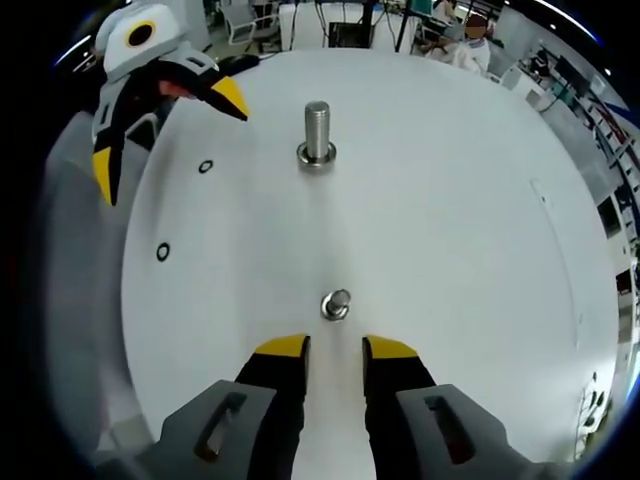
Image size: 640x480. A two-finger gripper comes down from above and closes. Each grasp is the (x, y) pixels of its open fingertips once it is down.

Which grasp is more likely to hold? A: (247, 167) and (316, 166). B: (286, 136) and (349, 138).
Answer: B

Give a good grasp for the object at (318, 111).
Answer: [[292, 137], [342, 137]]

